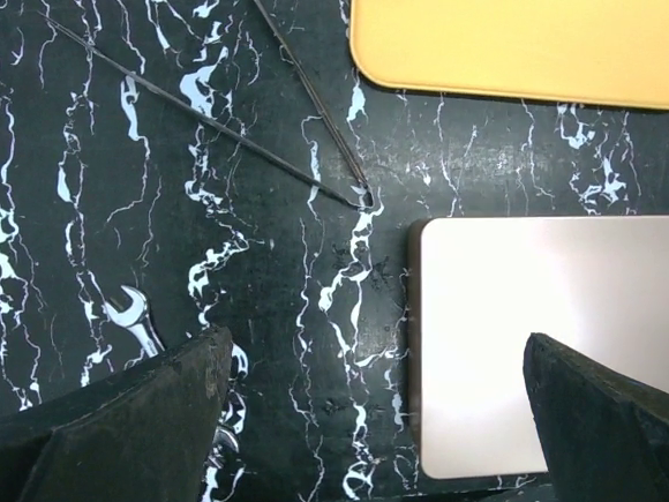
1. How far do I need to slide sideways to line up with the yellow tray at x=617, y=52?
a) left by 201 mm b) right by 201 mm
b)
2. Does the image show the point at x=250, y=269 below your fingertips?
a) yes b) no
b)
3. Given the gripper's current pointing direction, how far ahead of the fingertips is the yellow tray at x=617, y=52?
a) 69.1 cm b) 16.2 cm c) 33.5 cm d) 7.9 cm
c)
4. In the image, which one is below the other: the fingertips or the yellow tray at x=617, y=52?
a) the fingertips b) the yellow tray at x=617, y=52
a)
